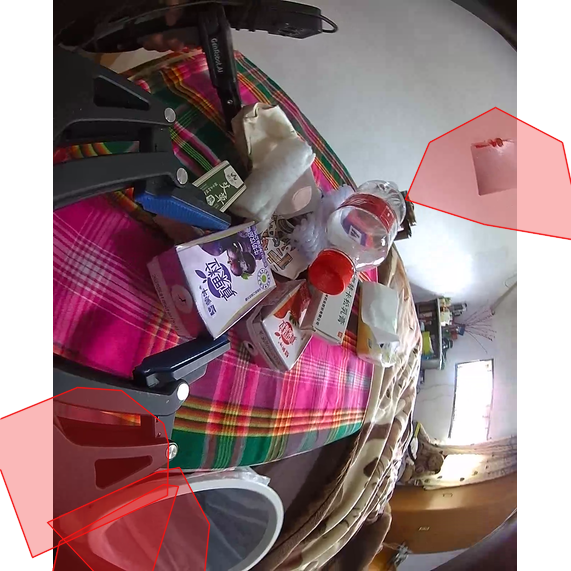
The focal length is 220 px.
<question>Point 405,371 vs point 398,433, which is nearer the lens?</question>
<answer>Point 398,433.</answer>
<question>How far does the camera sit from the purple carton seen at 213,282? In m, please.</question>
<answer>0.107 m.</answer>
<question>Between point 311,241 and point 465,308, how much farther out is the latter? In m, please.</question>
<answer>1.696 m.</answer>
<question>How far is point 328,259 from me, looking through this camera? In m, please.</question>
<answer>0.145 m.</answer>
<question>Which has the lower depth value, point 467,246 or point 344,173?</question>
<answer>Point 344,173.</answer>
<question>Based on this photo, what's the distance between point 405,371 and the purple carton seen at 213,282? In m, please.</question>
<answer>1.146 m.</answer>
